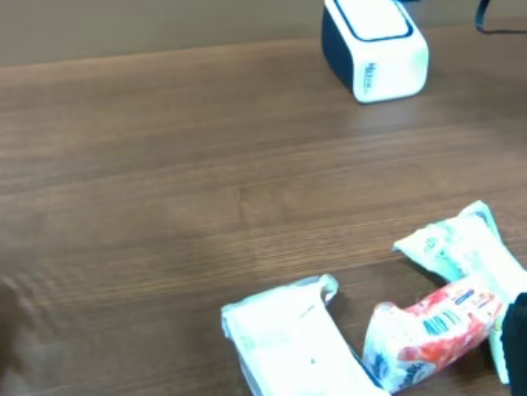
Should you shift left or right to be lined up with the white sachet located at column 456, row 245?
Right.
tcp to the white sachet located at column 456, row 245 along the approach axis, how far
Approx. 19.9cm.
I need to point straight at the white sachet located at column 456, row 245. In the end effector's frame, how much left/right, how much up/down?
Right 13.8cm, then down 13.4cm.
